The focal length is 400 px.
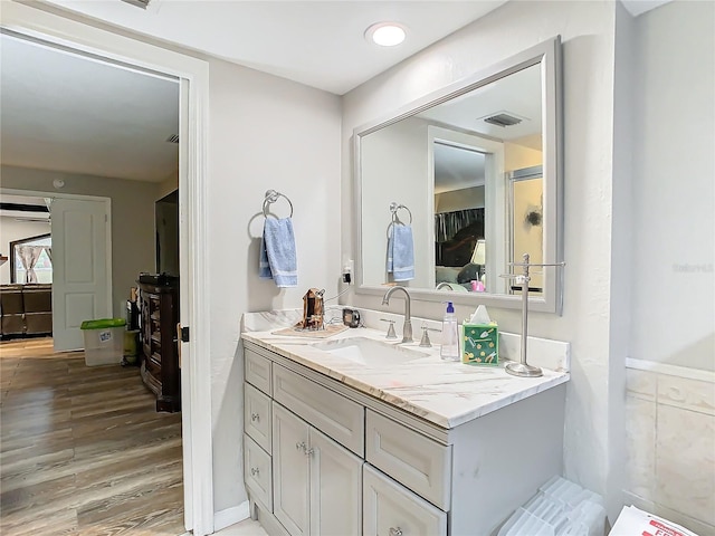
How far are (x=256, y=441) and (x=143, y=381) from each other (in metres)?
2.97

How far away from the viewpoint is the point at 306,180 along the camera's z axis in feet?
7.30

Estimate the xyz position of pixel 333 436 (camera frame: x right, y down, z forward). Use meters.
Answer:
(-0.08, 0.58, 1.38)

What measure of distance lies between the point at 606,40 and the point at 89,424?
3.94 m

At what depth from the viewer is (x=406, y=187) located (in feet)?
6.63

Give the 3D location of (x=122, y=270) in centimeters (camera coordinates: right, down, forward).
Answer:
(-333, 4, 562)

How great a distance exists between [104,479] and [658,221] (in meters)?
3.03

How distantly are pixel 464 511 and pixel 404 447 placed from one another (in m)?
0.21

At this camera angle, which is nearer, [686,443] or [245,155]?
[686,443]

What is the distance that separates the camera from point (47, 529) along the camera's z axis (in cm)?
191

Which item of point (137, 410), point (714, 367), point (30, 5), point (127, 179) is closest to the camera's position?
point (714, 367)

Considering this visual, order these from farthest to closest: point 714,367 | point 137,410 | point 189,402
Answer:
point 137,410 → point 189,402 → point 714,367

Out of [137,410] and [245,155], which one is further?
[137,410]

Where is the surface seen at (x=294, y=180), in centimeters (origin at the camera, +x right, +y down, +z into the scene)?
(-35, -48, 218)

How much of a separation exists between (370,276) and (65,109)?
8.58 ft

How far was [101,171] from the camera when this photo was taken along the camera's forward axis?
16.5ft

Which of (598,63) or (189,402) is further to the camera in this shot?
(189,402)

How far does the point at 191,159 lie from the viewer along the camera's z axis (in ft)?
6.07

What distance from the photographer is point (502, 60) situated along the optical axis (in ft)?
4.94

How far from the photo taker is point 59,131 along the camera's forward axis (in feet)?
11.2

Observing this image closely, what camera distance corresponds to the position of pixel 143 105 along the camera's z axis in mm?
2842

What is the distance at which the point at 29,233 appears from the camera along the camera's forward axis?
8648 millimetres

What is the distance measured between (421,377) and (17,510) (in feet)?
7.52
